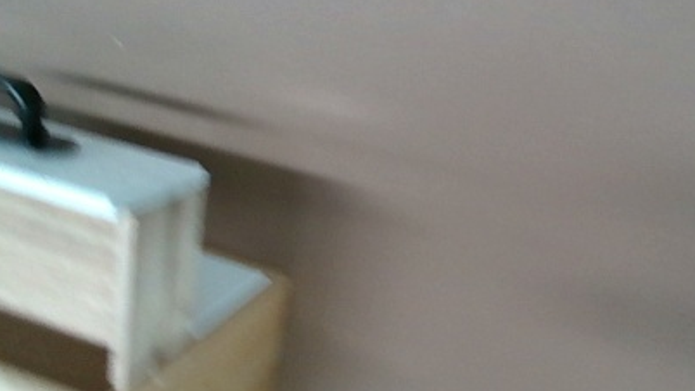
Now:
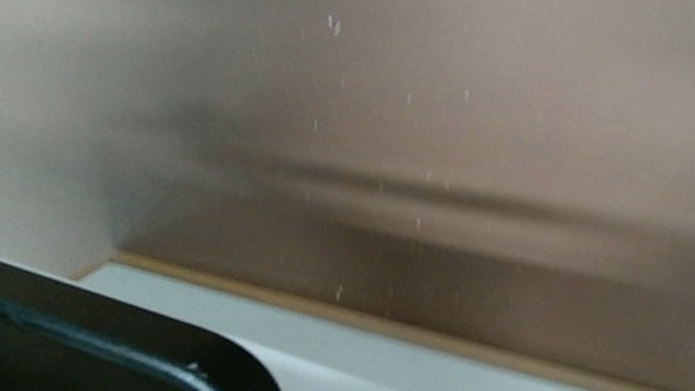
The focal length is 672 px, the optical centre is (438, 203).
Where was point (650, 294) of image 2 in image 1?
[252, 216]
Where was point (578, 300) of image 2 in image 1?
[219, 218]
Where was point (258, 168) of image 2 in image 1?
[54, 126]
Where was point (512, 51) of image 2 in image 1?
[197, 83]
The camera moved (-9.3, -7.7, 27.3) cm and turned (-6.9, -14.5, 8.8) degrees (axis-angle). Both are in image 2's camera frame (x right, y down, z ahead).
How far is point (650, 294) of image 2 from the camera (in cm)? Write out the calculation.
Match in image 1: (252, 216)
Lens distortion: small
With the camera's turn undone = (252, 216) rotated by (6.9, 14.5, -8.8) degrees = (424, 150)
Parallax in x = 424 - 650 = -226 px
Pixels from centre = 424 - 438 = -14 px
Depth = (focal length * move right - pixels from centre * move ahead) / parallax = (672 * (-9.3) - (-14) * 27.3) / (-226) = (-6249.6 - (-382.2)) / (-226) = -5867.4 / (-226) = 26.0 cm
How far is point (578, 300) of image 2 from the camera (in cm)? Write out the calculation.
Match in image 1: (219, 218)
Lens distortion: small
With the camera's turn undone = (219, 218) rotated by (6.9, 14.5, -8.8) degrees = (394, 157)
Parallax in x = 394 - 578 = -184 px
Pixels from centre = 394 - 438 = -44 px
Depth = (focal length * move right - pixels from centre * move ahead) / parallax = (672 * (-9.3) - (-44) * 27.3) / (-184) = (-6249.6 - (-1201.2)) / (-184) = -5048.4 / (-184) = 27.4 cm
